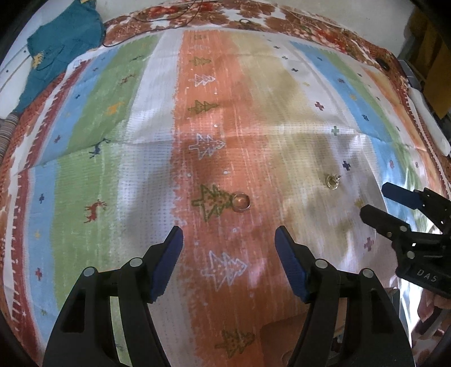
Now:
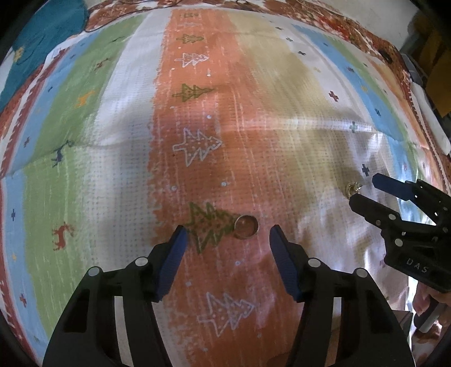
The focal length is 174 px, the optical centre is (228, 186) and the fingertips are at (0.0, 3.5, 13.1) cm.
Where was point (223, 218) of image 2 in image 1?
[224, 196]
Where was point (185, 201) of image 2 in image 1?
[197, 184]
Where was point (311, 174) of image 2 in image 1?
[294, 166]
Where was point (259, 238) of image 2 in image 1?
[251, 212]
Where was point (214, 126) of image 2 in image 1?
[219, 132]
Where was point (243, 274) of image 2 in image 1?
[238, 238]
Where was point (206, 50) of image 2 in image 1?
[213, 72]
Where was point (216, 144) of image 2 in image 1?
[220, 145]
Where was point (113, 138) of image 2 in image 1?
[143, 138]
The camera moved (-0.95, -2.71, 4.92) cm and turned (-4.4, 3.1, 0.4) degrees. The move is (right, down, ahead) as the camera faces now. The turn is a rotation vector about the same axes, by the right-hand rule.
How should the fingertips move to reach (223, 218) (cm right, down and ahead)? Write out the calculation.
Match in image 1: (224, 196)
Lens distortion: small
Corrected for the turn = (224, 196) rotated by (4.4, -3.1, -0.4) degrees = (215, 183)
Disparity in y = 183 - 218 = -35 px
Pixels from centre = 183 - 186 = -3 px
Depth = (focal length * move down - pixels from centre * move ahead) / disparity = (174 * (-2.71) - (-3) * 4.92) / (-35) = (-471.54 - (-14.76)) / (-35) = -456.78 / (-35) = 13.1 cm
Right of the camera = (x - centre x) * depth / focal length = (223 - 228) * 13.1 / 174 = -0.4 cm
Down from the camera = (y - centre y) * depth / focal length = (218 - 186) * 13.1 / 174 = 2.4 cm
From the fingertips = (right, down, depth) - fingertips = (-0.4, 2.4, 13.1) - (0.0, 3.5, 13.1) = (-0.4, -1.1, 0.0) cm
Between the fingers? yes
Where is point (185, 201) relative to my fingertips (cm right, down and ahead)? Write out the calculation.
Match in image 1: (197, 184)
Lens distortion: small
Corrected for the turn = (197, 184) rotated by (4.4, -3.1, -0.4) degrees = (187, 171)
Disparity in y = 171 - 201 = -30 px
Pixels from centre = 171 - 186 = -15 px
Depth = (focal length * move down - pixels from centre * move ahead) / disparity = (174 * (-2.71) - (-15) * 4.92) / (-30) = (-471.54 - (-73.8)) / (-30) = -397.74 / (-30) = 13.3 cm
Right of the camera = (x - centre x) * depth / focal length = (185 - 228) * 13.3 / 174 = -3.3 cm
Down from the camera = (y - centre y) * depth / focal length = (201 - 186) * 13.3 / 174 = 1.1 cm
From the fingertips = (right, down, depth) - fingertips = (-3.3, 1.1, 13.3) - (0.0, 3.5, 13.1) = (-3.3, -2.4, 0.2) cm
Between the fingers? no
